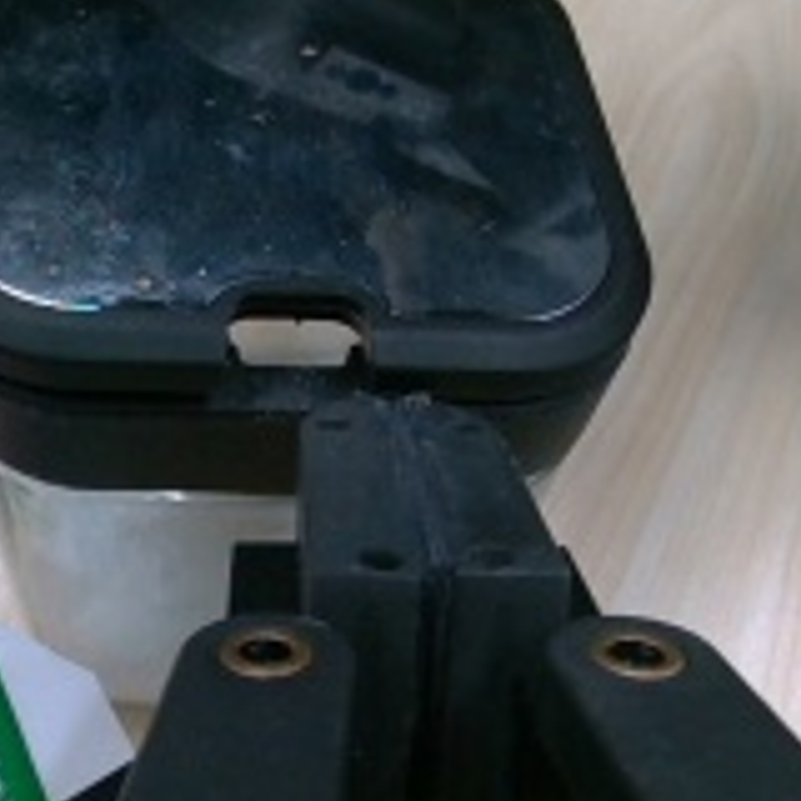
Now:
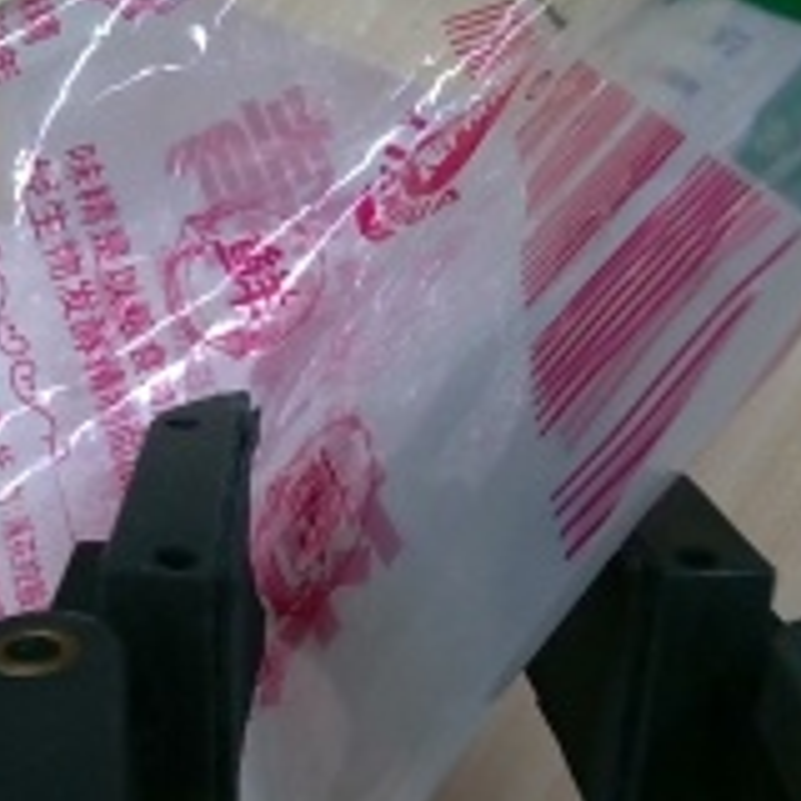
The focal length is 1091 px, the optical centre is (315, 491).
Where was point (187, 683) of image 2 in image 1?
on the gripper
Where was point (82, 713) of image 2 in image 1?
on the gripper
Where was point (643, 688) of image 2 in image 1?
on the gripper
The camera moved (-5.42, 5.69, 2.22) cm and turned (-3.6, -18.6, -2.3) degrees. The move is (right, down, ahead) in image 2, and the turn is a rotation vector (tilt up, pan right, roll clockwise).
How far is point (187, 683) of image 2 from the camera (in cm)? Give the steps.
In image 1: it moves with the camera, so can't triangulate
Depth by eye: about 7.7 cm
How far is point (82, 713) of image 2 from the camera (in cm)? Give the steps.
In image 1: it moves with the camera, so can't triangulate
Depth by eye: about 6.7 cm
